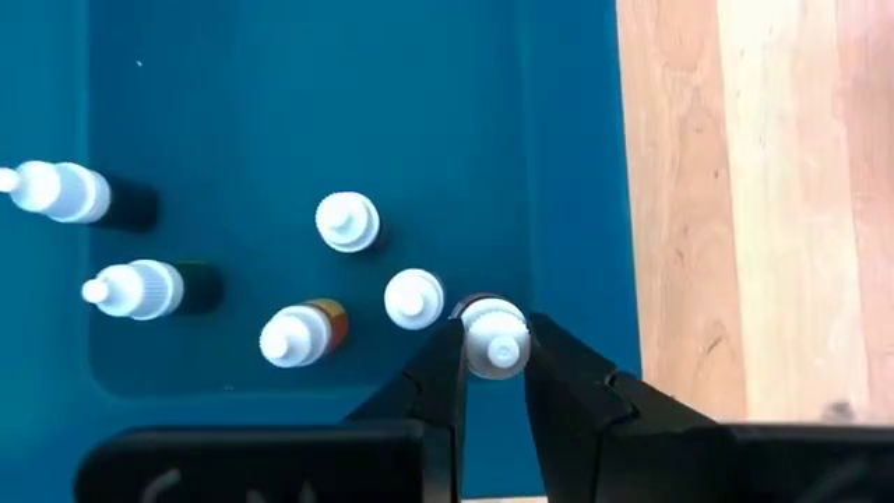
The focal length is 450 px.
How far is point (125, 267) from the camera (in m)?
0.133
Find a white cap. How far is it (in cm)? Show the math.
Location: (349, 222)
Edges: (333, 193), (362, 249)
Size in pixels = sqrt((362 - 333)^2 + (249 - 193)^2) = 63 px
True size ≈ 2.0 cm
Depth = focal length * true size / size in pixels = 450 * 2.0 / 63 = 14.3 cm
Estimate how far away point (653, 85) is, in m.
0.181
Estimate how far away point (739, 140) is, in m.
0.180
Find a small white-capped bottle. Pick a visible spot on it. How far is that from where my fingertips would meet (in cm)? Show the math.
Where the fingertips would meet: at (495, 329), depth ≈ 10.9 cm
Small white-capped bottle: at (60, 190), depth ≈ 13.3 cm
Forward = object depth - fingertip depth = 13.3 - 10.9 = 2.4 cm
Right of the fingertips ≈ -12.9 cm
Down from the fingertips ≈ -3.8 cm
Total distance = sqrt(forward^2 + right^2 + down^2) = sqrt(2.4^2 + (-12.9)^2 + (-3.8)^2) = 13.7 cm
